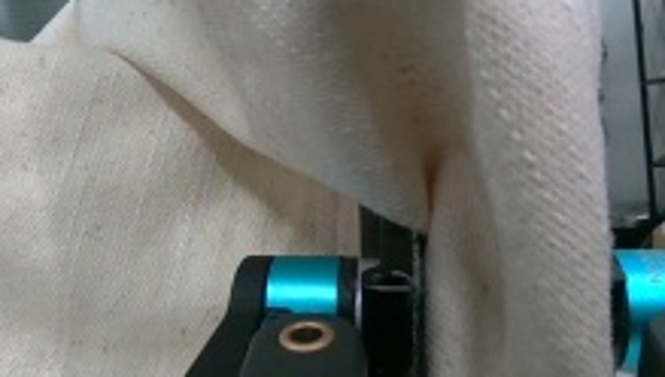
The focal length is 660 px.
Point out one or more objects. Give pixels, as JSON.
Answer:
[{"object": "cloth", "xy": [59, 220]}]

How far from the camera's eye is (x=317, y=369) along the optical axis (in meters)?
0.068

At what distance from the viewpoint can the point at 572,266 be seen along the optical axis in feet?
0.224

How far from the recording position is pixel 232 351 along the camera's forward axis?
0.080m

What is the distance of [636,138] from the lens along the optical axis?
3068 mm

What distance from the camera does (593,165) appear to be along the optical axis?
6.9 cm

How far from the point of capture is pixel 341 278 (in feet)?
0.293
